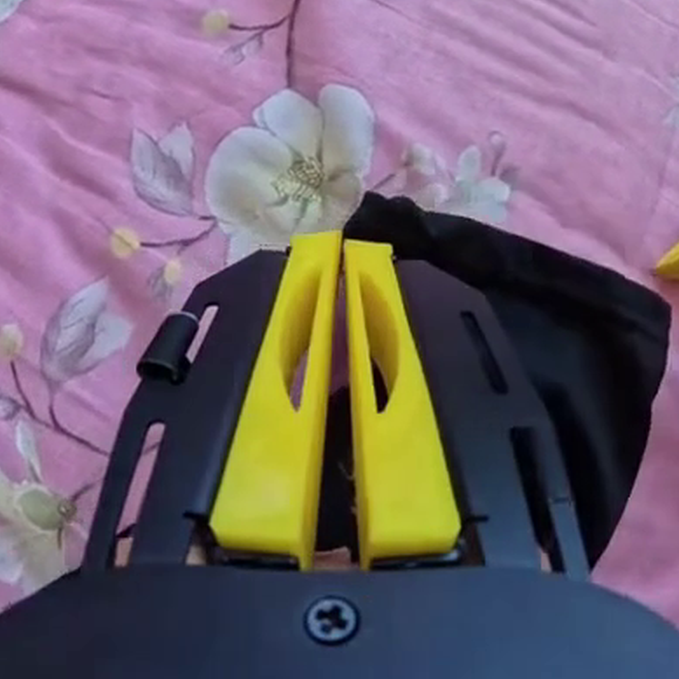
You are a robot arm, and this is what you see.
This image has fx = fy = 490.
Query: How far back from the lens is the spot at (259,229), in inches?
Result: 9.5 in
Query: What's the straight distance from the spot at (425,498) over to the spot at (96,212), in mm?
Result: 240 mm
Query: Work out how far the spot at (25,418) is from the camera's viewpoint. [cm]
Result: 23.2 cm
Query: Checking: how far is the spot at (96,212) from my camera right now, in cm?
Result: 24.1 cm
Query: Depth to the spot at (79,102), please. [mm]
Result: 249 mm
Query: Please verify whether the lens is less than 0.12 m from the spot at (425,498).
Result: Yep
